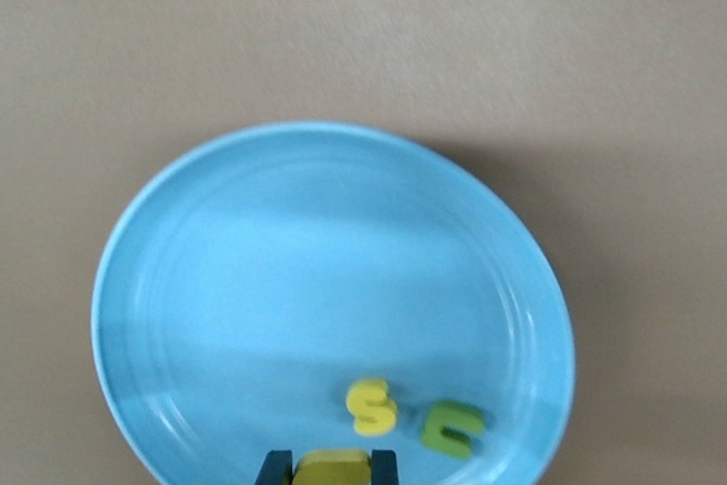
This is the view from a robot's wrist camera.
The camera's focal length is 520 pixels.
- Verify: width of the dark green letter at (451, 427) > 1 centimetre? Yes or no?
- yes
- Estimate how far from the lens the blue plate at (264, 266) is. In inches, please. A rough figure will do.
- approximately 9 inches
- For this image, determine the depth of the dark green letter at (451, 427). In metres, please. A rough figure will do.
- approximately 0.23 metres
